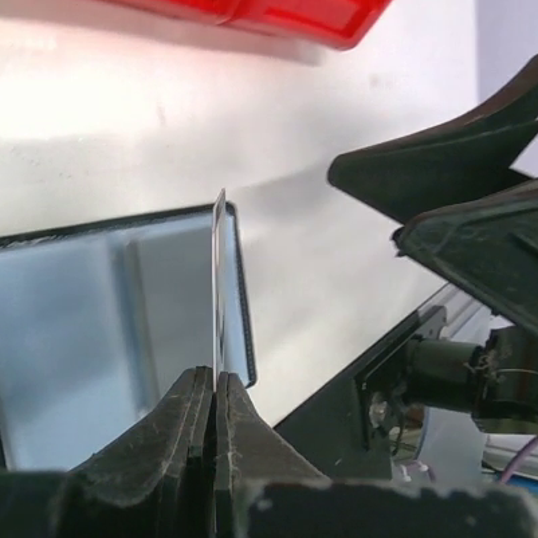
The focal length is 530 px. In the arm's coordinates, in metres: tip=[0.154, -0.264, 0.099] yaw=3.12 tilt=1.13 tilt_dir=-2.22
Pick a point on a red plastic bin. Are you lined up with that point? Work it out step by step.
Red plastic bin: at (337, 20)
Where the gripper would land if lowered vertically: (53, 352)
Offset right in the image ≈ 0.157 m
Offset up in the image ≈ 0.174 m
Image right, in the arm's axes = (cos(yaw), sin(yaw)) = (cos(3.12), sin(3.12)) = (-1.000, 0.022)
Image up, in the arm's axes = (-sin(yaw), cos(yaw)) = (-0.022, -1.000)
Move = offset right × image right + offset up × image up = 0.157 × (-1.000, 0.022) + 0.174 × (-0.022, -1.000) = (-0.161, -0.171) m
Goal = tip + move = (0.154, -0.264) + (-0.161, -0.171) = (-0.007, -0.435) m
Length of the move = √((-0.161)² + (-0.171)²) = 0.235 m
Lined up (within 0.02 m)? 0.235 ≥ 0.02, so no
